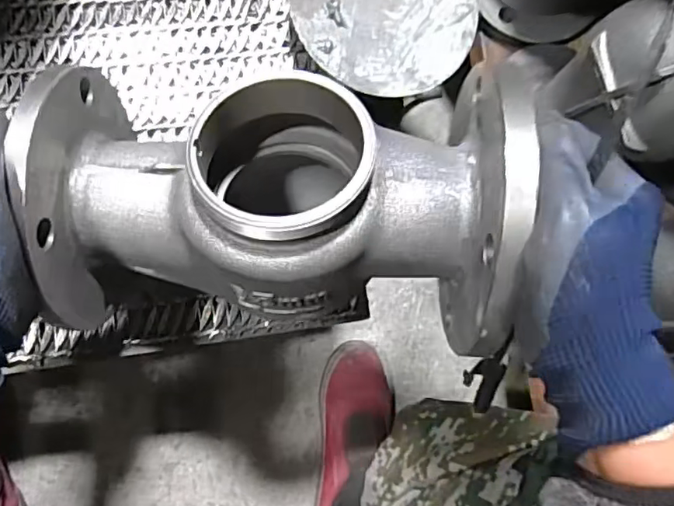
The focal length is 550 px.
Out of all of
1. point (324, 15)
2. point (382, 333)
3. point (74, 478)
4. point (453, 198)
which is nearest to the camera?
point (453, 198)

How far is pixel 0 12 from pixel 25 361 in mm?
298

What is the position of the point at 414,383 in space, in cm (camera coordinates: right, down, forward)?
(9.4, 16.6, 71.7)

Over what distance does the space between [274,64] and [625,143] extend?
0.296 meters

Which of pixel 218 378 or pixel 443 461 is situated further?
pixel 218 378

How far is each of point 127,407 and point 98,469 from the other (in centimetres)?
7.7

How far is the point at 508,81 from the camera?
0.966ft

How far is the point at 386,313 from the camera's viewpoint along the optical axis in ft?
2.357

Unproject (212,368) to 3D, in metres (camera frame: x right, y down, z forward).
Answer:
(-0.152, 0.139, 0.649)

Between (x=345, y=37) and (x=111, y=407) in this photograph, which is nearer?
(x=345, y=37)

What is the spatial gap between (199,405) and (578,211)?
513mm

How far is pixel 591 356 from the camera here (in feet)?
0.819

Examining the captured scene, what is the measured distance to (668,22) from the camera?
1.451 ft

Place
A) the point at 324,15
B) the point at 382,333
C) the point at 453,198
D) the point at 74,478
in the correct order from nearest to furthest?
1. the point at 453,198
2. the point at 324,15
3. the point at 74,478
4. the point at 382,333

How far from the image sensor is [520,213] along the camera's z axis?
10.77 inches

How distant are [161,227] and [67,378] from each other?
0.386m

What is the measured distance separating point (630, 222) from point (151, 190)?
9.64 inches

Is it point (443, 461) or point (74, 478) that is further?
point (74, 478)

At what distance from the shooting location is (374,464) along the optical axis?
570mm

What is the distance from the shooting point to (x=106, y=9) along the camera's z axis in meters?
0.470

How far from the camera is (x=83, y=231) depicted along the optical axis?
327mm

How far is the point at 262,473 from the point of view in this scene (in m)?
0.653

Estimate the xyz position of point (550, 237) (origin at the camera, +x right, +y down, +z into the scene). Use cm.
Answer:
(9.0, -0.6, 25.6)
